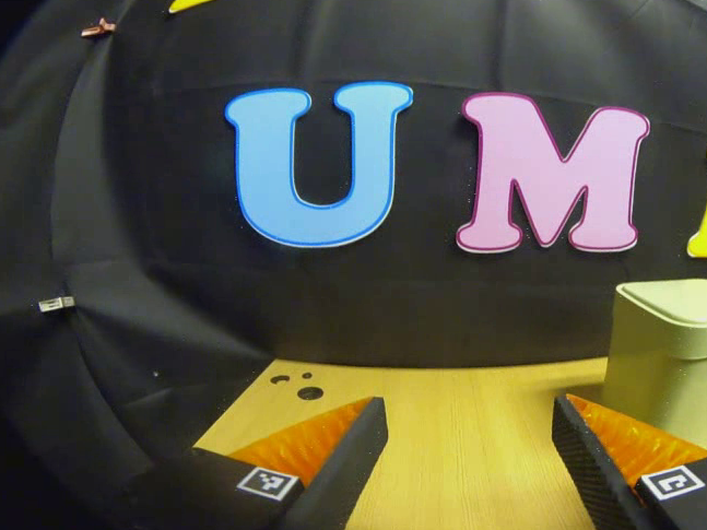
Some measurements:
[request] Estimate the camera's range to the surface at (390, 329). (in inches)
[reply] Depth: 27 in.
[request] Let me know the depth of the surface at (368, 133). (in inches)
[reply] Somewhere near 21 in.
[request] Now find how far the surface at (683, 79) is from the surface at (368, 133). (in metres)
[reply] 0.66 m or so.
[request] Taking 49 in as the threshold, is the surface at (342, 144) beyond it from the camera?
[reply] no
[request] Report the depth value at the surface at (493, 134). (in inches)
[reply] 20 in or so.
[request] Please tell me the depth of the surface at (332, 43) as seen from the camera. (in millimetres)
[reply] About 506 mm from the camera.
